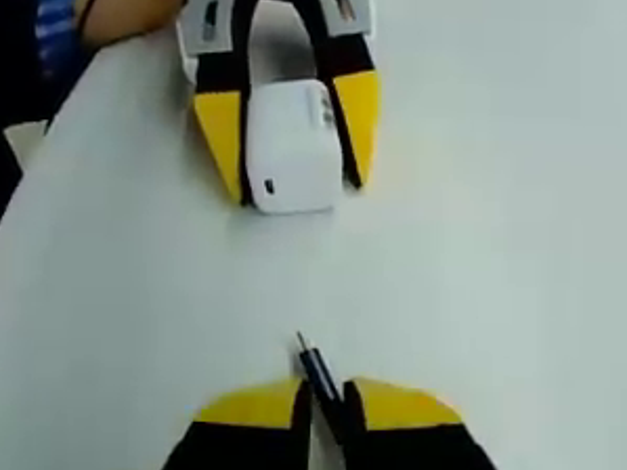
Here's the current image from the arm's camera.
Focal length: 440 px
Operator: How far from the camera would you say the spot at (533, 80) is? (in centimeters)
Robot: 24.2 cm
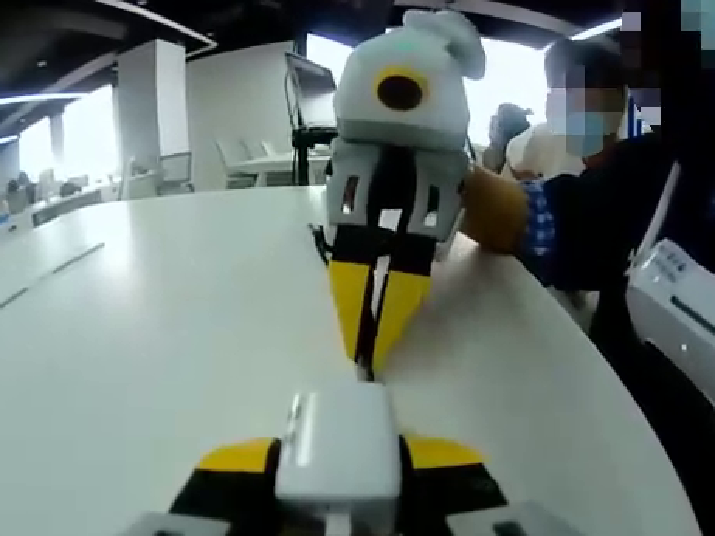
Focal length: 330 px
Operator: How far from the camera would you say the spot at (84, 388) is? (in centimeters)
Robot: 13.2 cm
